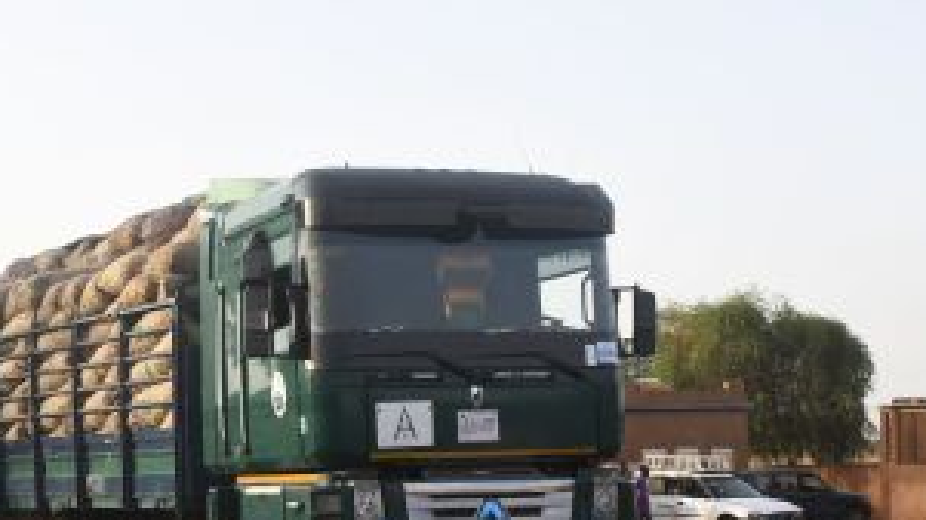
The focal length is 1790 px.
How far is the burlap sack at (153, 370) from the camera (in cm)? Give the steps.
Edge pixels: (129, 372), (172, 368)
True size ≈ 34.9 cm
Apparent size = sqrt((172 - 129)^2 + (372 - 368)^2) = 43 px
Distance from the camera = focal length * true size / apparent size = 1790 * 34.9 / 43 = 1452.8 cm
